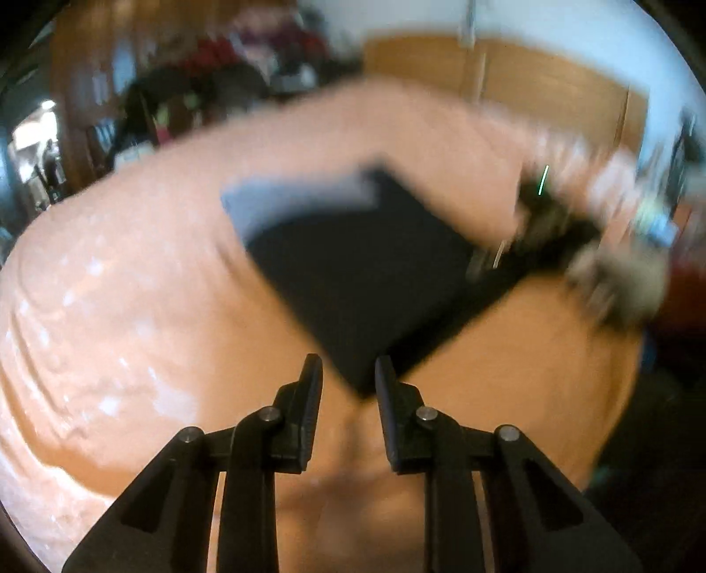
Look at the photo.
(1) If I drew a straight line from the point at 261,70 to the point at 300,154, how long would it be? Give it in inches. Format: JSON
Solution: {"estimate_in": 43.9}
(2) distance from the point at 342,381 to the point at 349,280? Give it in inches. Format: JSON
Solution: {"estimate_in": 3.4}
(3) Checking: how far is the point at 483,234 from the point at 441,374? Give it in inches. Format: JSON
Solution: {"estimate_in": 8.0}
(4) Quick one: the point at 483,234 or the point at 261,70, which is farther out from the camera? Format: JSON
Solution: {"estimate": "point at 261,70"}
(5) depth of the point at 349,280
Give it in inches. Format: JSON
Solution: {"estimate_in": 9.2}
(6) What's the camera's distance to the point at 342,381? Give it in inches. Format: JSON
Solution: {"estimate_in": 7.6}
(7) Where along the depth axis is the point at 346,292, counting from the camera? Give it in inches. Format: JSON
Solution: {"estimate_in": 8.9}
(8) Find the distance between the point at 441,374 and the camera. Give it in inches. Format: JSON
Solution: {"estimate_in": 7.7}
